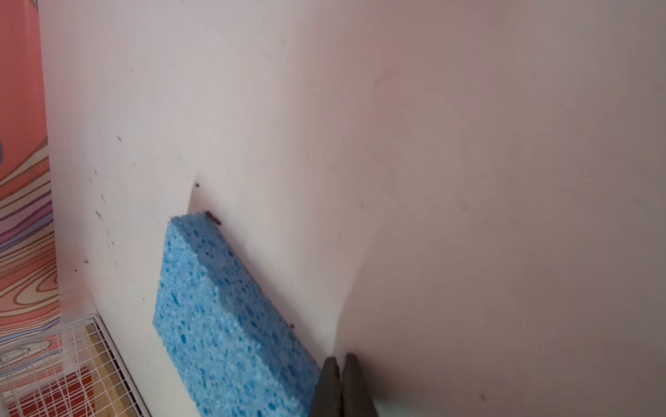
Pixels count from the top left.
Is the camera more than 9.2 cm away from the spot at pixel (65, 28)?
Yes
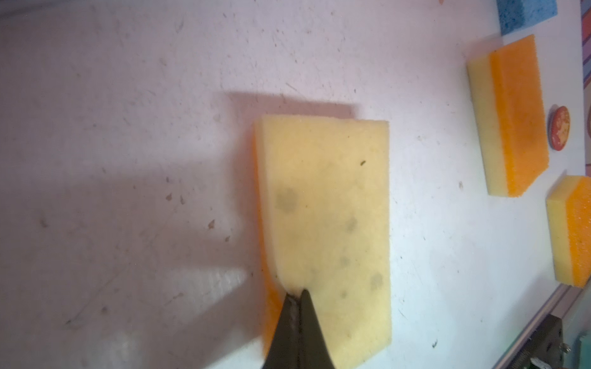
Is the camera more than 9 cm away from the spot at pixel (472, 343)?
Yes
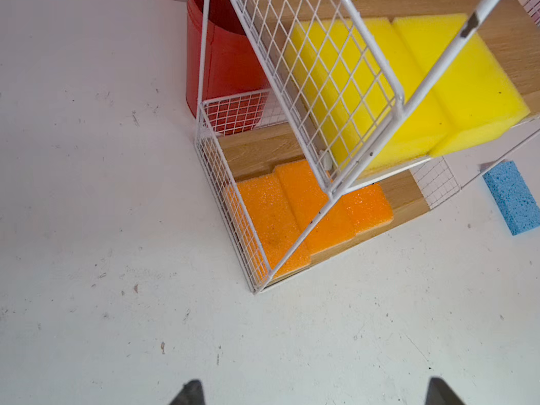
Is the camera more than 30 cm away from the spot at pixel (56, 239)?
Yes
